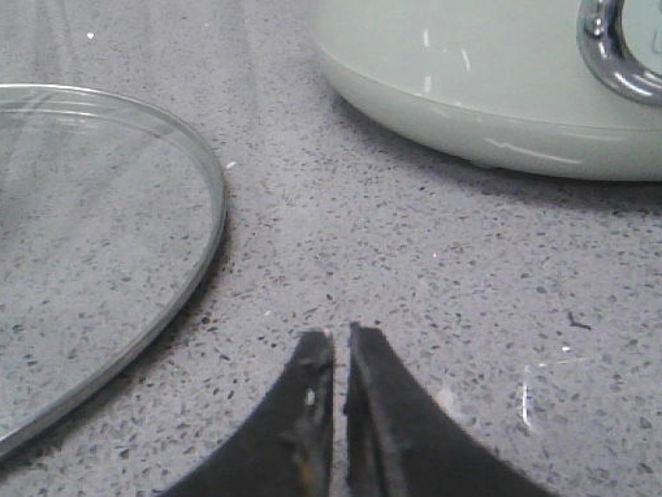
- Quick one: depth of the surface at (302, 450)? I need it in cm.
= 7.3
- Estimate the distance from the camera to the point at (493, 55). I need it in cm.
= 21.0
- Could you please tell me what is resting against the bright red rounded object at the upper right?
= That object is pale green, not red.
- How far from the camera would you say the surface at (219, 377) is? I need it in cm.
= 18.1
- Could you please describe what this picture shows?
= A dark gripper reaches over a speckled grey surface, with a clear, round-rimmed object on the left and part of a glossy, pale green rounded object at the upper right.
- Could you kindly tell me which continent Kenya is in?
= Kenya is in Africa.
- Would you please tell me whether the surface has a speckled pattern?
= Yes, the surface is speckled.
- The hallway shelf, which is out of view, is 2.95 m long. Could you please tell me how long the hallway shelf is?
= 2.95 m
